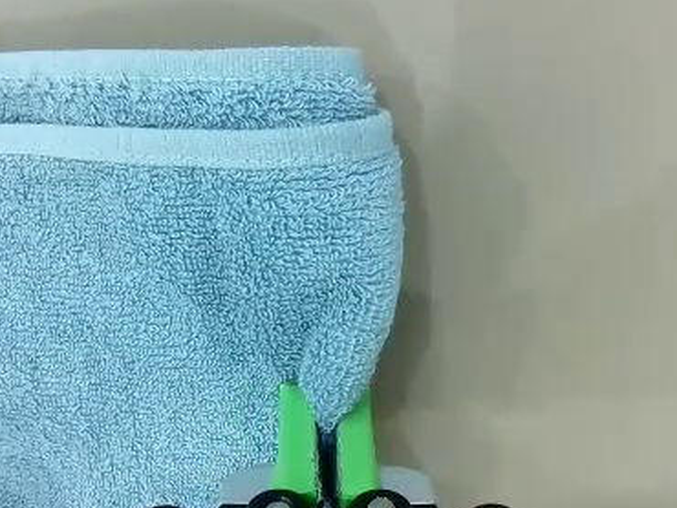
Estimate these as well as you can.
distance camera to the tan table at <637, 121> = 135 mm
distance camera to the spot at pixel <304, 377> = 139 mm
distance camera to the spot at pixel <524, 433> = 158 mm
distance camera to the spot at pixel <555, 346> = 151 mm
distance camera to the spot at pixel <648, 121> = 134 mm
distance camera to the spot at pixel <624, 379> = 148 mm
